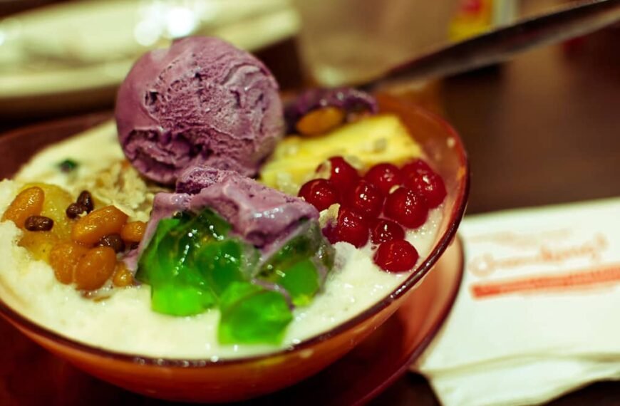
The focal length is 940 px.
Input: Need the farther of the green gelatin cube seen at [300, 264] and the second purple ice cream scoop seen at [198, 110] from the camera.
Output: The second purple ice cream scoop
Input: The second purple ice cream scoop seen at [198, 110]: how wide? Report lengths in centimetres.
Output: 5.2 centimetres
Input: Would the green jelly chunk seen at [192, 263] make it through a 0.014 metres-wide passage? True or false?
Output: False
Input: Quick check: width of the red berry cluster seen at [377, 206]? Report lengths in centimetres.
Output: 3.8 centimetres
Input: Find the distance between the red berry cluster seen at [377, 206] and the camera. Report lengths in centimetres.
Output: 27.6 centimetres
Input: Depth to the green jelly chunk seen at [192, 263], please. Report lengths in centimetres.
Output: 24.5 centimetres
